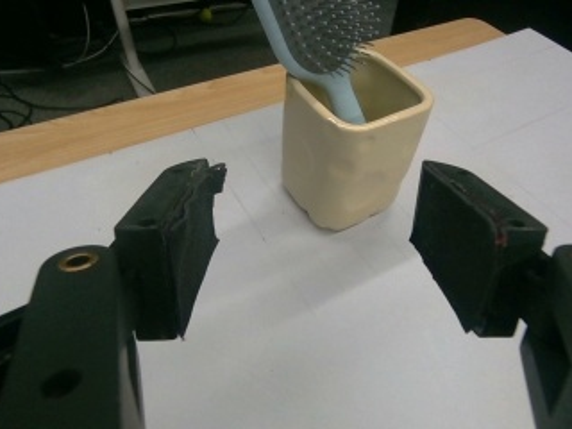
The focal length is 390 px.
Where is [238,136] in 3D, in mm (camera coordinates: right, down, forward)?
(-46, -76, 383)

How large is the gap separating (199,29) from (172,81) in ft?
1.48

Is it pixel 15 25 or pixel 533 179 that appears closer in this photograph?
pixel 533 179

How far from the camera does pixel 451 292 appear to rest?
3.74 inches

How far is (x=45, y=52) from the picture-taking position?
1368 millimetres

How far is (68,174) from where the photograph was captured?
0.34 meters

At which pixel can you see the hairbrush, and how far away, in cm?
(322, 34), 24.1 cm

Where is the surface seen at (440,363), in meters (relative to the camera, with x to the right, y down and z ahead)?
(0.102, 0.099, 0.253)

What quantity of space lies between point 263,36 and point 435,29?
1434mm

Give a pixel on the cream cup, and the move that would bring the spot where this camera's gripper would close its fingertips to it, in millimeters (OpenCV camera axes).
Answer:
(354, 152), offset (36, -34, 133)

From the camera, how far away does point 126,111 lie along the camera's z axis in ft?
1.40

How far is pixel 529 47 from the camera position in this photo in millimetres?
524

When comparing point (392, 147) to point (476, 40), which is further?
point (476, 40)

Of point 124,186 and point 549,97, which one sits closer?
point 124,186

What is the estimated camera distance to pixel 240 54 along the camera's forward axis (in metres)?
1.75

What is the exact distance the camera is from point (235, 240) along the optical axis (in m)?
0.31

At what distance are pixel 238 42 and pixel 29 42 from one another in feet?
2.75

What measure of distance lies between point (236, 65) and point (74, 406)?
1787mm

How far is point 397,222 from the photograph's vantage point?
0.33m
